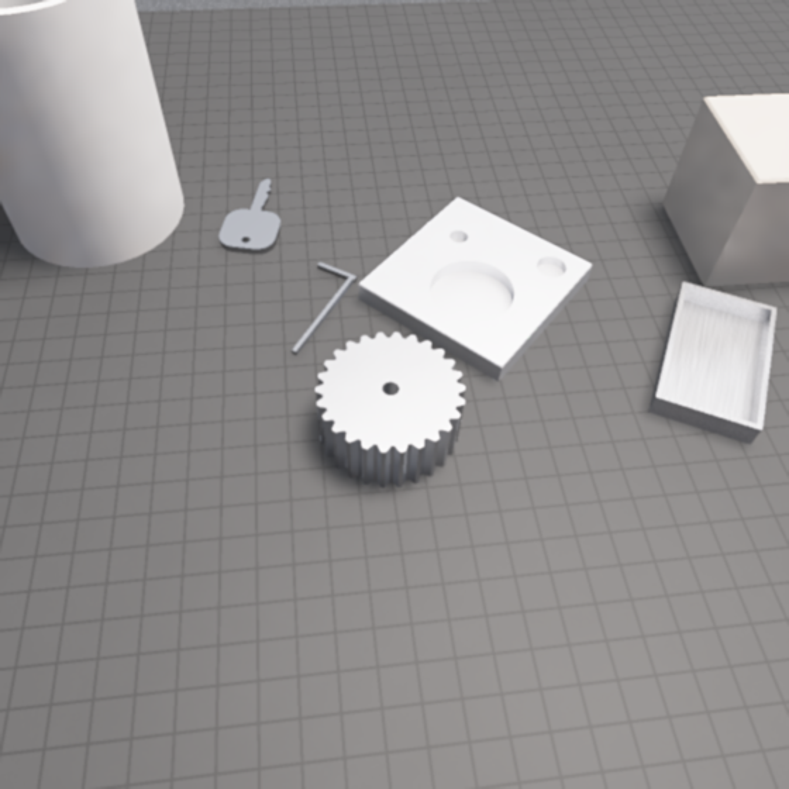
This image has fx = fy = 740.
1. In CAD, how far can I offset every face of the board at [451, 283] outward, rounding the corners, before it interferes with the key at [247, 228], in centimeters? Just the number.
4.8
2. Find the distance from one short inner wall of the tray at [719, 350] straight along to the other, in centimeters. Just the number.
6.0
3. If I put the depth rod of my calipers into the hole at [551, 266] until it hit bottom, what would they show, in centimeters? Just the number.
0.4
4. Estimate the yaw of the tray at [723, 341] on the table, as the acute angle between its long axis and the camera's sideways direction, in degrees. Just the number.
68
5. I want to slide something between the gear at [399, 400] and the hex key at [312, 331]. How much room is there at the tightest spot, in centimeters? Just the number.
2.3
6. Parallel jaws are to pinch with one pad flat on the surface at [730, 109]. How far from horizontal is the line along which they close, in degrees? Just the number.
90
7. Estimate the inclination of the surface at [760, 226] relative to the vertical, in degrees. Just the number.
0
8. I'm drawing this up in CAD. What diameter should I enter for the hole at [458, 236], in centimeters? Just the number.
0.8
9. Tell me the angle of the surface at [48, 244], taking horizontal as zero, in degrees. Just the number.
90
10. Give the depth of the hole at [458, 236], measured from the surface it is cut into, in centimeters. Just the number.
0.5
